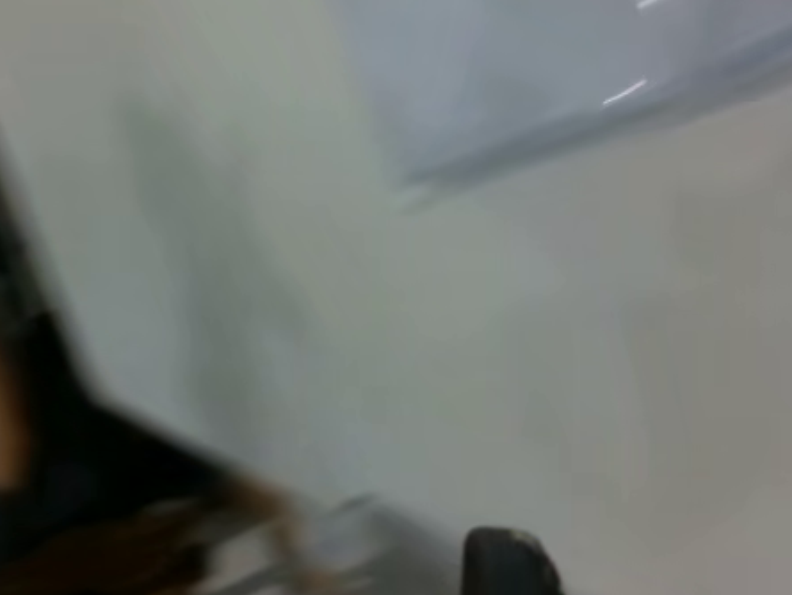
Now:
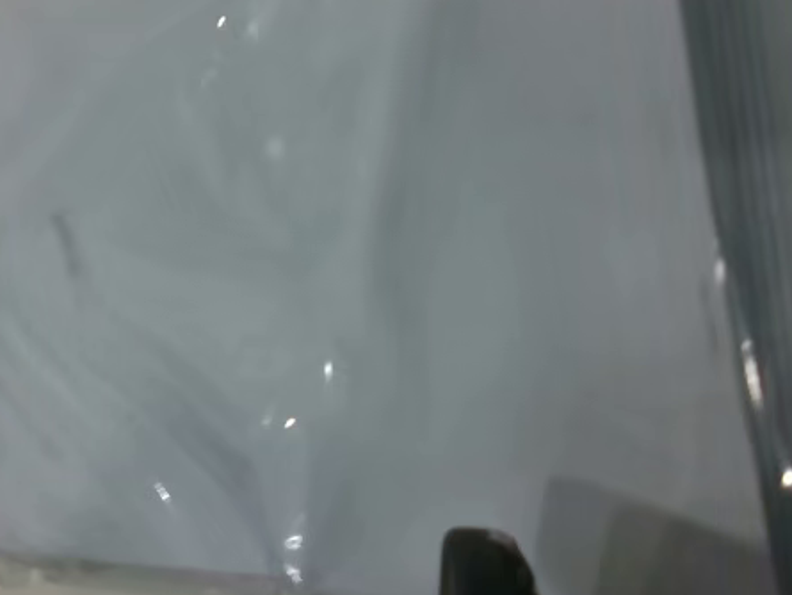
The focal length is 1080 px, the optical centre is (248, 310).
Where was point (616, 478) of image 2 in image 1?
out of view
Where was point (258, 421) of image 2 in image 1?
out of view
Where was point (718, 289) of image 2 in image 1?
out of view
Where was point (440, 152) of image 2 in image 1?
out of view
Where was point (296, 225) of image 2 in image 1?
out of view
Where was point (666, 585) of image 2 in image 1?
out of view
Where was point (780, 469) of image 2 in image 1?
out of view
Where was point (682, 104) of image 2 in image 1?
out of view
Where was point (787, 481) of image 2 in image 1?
out of view
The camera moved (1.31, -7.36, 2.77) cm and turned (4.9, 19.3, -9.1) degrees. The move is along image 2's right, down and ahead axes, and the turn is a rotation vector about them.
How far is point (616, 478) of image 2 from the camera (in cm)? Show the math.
Match in image 1: out of view, so can't triangulate
Depth by eye ≈ 15.2 cm
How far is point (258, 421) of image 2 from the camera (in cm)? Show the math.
Match in image 1: out of view, so can't triangulate
Depth by eye ≈ 20.6 cm
